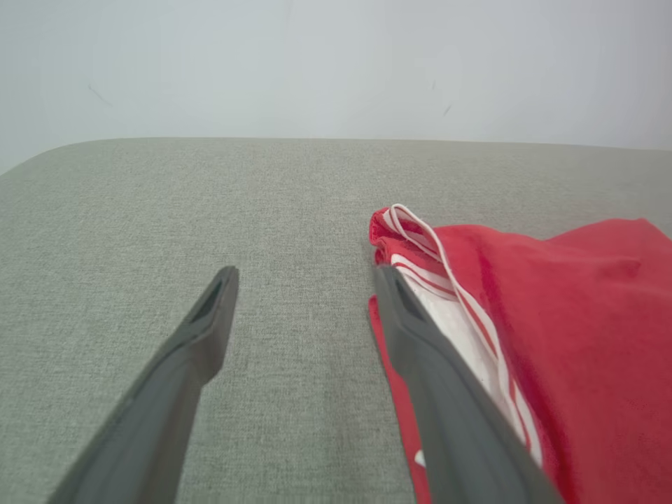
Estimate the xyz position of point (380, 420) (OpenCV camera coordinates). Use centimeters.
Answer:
(2.1, 7.8, 15.5)

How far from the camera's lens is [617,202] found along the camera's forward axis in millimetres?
328

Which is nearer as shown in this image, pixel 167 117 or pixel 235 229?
pixel 235 229

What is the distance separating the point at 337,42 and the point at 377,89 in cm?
9.9

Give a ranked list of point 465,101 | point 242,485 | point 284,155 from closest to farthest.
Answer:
1. point 242,485
2. point 284,155
3. point 465,101

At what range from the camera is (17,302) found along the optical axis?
18.3 cm

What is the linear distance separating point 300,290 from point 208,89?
1.632 feet

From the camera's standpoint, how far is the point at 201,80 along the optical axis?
1.803ft

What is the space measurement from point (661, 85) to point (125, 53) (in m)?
0.899

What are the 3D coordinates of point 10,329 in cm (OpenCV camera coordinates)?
(-18.4, 4.3, 16.9)

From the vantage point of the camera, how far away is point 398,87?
586mm

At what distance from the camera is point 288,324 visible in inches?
7.37

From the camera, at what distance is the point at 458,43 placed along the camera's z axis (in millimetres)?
555

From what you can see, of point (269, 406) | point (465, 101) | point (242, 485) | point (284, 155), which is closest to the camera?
point (242, 485)

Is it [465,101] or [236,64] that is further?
[465,101]

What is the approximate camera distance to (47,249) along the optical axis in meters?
0.221

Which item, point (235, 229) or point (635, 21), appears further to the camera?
point (635, 21)

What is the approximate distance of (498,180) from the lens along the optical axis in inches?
13.65

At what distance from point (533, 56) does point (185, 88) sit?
568 mm

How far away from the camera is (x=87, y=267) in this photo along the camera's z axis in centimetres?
20.8

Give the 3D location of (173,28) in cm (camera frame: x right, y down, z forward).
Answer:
(-24.7, -34.5, 50.4)

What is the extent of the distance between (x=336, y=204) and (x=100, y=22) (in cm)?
51.8

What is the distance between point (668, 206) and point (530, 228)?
164mm
